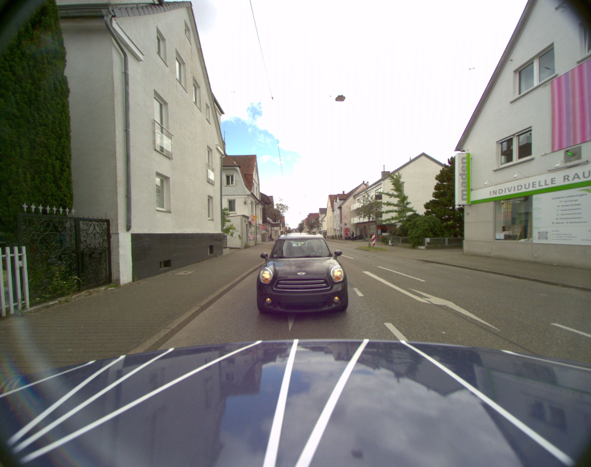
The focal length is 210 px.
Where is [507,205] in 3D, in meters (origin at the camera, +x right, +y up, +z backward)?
(10.59, 1.53, -10.42)

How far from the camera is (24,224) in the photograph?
13.0 ft

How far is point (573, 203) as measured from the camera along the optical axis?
7972mm

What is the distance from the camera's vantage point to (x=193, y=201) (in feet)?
33.6

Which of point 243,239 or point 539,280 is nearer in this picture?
point 539,280

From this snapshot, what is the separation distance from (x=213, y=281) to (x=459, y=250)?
60.3 ft

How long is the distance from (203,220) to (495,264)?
48.1 feet

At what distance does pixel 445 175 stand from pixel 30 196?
23309mm

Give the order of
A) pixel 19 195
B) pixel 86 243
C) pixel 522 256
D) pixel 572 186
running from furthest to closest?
pixel 522 256
pixel 572 186
pixel 86 243
pixel 19 195

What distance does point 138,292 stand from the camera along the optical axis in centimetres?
576

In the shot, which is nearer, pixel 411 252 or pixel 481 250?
pixel 481 250

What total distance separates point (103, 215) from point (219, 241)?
27.3ft

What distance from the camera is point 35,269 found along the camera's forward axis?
4.33 m

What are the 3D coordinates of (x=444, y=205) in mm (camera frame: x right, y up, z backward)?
(12854, 2668, -18100)

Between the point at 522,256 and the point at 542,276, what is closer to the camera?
the point at 542,276

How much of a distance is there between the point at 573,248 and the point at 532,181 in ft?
10.6

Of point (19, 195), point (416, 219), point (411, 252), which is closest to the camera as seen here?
point (19, 195)

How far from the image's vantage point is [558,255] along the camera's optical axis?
8.42 metres

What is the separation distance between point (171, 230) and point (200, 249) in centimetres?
274

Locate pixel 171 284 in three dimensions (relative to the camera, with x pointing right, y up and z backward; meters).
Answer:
(-4.07, -1.58, -6.73)

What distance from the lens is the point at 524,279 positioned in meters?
7.06

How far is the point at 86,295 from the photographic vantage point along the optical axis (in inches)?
198

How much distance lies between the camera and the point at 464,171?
1238cm
